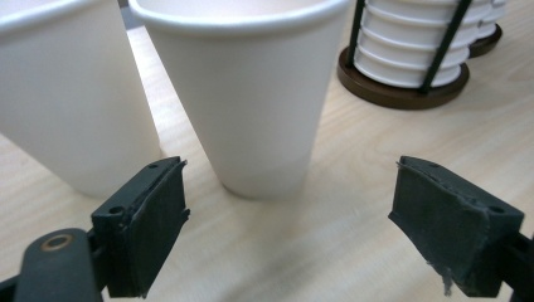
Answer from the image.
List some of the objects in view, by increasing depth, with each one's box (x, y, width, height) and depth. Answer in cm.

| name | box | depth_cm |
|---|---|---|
| white paper cup | [130, 0, 219, 199] | 9.4 |
| white paper cup | [0, 0, 161, 198] | 11.6 |
| white paper cup | [361, 4, 118, 44] | 18.8 |
| white paper cup | [358, 28, 112, 40] | 19.5 |
| white paper cup | [354, 48, 107, 40] | 21.1 |

